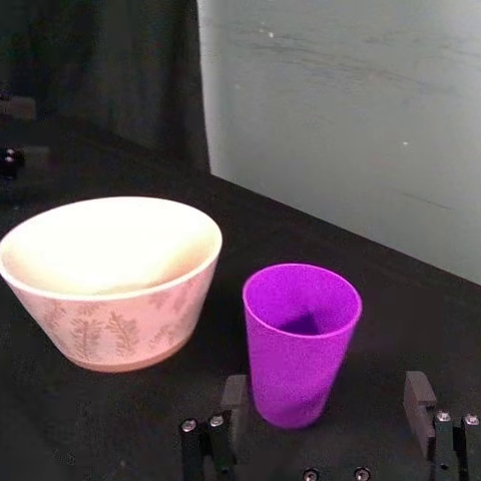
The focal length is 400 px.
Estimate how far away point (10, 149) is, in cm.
31.3
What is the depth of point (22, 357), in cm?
26.4
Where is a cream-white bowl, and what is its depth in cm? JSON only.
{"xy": [111, 273], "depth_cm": 31.6}
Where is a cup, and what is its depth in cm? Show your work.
Location: (303, 308)
Opposite edges: (298, 264), (314, 421)
Apparent span = √((314 - 298)² + (421 - 264)²) = 158 px
Real span ≈ 9.5 cm
Depth = focal length × real span / apparent span = 400 × 9.5 / 158 = 24.1 cm
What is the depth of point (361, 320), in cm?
33.8
